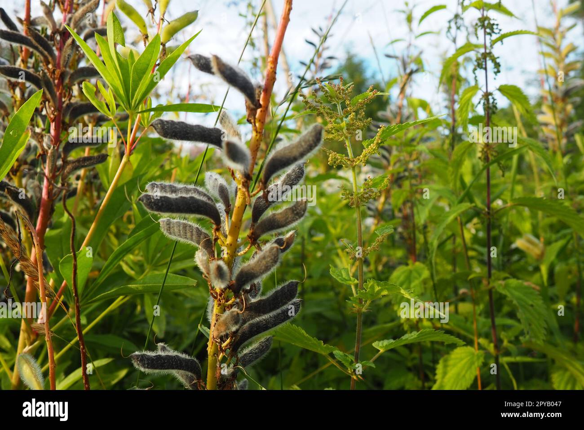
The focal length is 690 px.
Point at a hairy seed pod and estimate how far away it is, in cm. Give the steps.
Location: (181, 206)
Endpoints: (138, 199), (218, 212)
Span in pixels = sqrt((218 - 138)^2 + (212 - 199)^2) = 81 px
Real span: about 3.6 cm
Distance = focal length * real span / span in pixels = 690 * 3.6 / 81 = 30.7 cm
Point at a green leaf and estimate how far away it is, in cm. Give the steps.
Location: (147, 286)
Endpoints: (87, 301), (195, 280)
Span in pixels = sqrt((195 - 87)^2 + (301 - 280)^2) = 110 px
Real span: about 6.5 cm
Distance = focal length * real span / span in pixels = 690 * 6.5 / 110 = 40.8 cm
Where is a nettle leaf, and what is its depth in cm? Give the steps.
Location: (417, 338)
Endpoints: (373, 344), (462, 341)
Span in pixels = sqrt((462 - 373)^2 + (344 - 341)^2) = 89 px
Real span: about 4.8 cm
Distance = focal length * real span / span in pixels = 690 * 4.8 / 89 = 37.2 cm
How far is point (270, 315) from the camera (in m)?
0.325
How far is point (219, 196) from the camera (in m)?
0.326
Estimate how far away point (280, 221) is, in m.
0.311
